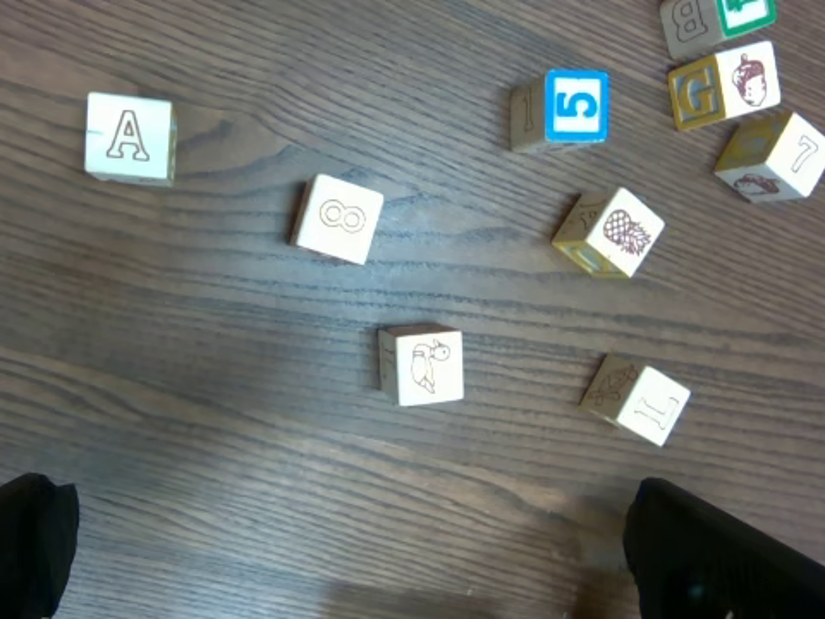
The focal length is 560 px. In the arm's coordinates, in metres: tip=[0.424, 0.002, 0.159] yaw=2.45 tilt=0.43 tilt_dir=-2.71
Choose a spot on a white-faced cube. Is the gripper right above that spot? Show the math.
White-faced cube: at (423, 346)
Spot straight below the gripper: (260, 358)
Gap right in the image ~ 0.067 m
Gap up in the image ~ 0.009 m
Image right, in the arm's axes = (cos(yaw), sin(yaw)) = (cos(2.45), sin(2.45)) = (-0.770, 0.638)
Image up, in the arm's axes = (-sin(yaw), cos(yaw)) = (-0.638, -0.770)
Move = gap right * image right + gap up * image up = 0.067 * (-0.770, 0.638) + 0.009 * (-0.638, -0.770) = (-0.057, 0.036) m
Goal = tip + move = (0.424, 0.002) + (-0.057, 0.036) = (0.367, 0.038) m
Distance to move = sqrt((-0.057)**2 + 0.036**2) = 0.067 m
Lined up (within 0.02 m)? 0.067 >= 0.02, so no
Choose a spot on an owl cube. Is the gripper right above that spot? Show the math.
Owl cube: at (611, 231)
Spot straight below the gripper: (260, 358)
Gap right in the image ~ 0.155 m
Gap up in the image ~ 0.059 m
Image right, in the arm's axes = (cos(yaw), sin(yaw)) = (cos(2.45), sin(2.45)) = (-0.770, 0.638)
Image up, in the arm's axes = (-sin(yaw), cos(yaw)) = (-0.638, -0.770)
Move = gap right * image right + gap up * image up = 0.155 * (-0.770, 0.638) + 0.059 * (-0.638, -0.770) = (-0.157, 0.053) m
Goal = tip + move = (0.424, 0.002) + (-0.157, 0.053) = (0.267, 0.055) m
Distance to move = sqrt((-0.157)**2 + 0.053**2) = 0.166 m
Lined up (within 0.02 m)? 0.166 >= 0.02, so no
